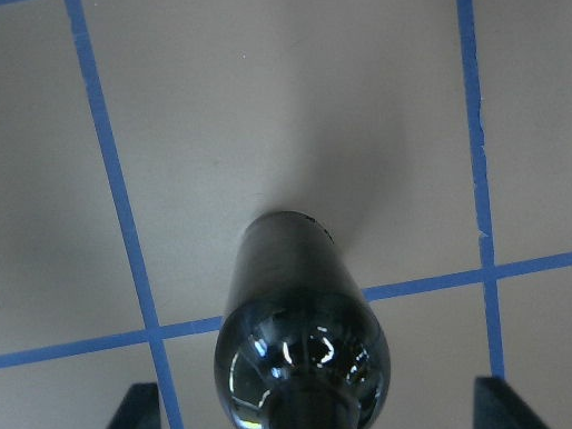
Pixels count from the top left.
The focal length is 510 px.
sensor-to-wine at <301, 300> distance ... 205 millimeters.
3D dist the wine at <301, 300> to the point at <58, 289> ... 225 millimeters.
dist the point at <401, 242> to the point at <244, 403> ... 195 millimeters.
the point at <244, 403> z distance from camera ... 195 millimeters.
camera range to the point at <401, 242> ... 357 millimeters.
